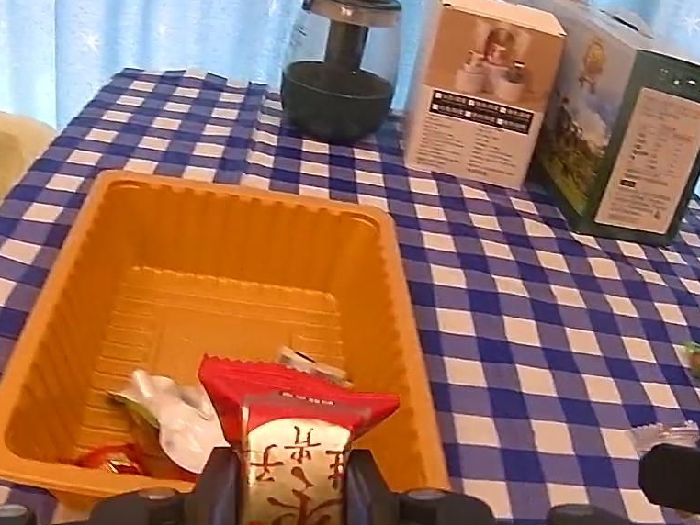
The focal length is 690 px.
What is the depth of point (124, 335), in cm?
44.2
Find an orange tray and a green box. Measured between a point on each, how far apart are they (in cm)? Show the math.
Orange tray: pixel (167, 273), depth ≈ 50.0 cm
Green box: pixel (632, 116), depth ≈ 58.5 cm
Gap in the image plane ≈ 44.5 cm
Depth gap = 58.5 − 50.0 = 8.5 cm
Straight-line distance = √(gap in the image plane² + depth gap²) = √(44.5² + 8.5²) = 45.3 cm
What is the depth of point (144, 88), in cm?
79.4
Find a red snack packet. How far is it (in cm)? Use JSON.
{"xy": [290, 422], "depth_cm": 14.8}
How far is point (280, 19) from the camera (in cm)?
97.6
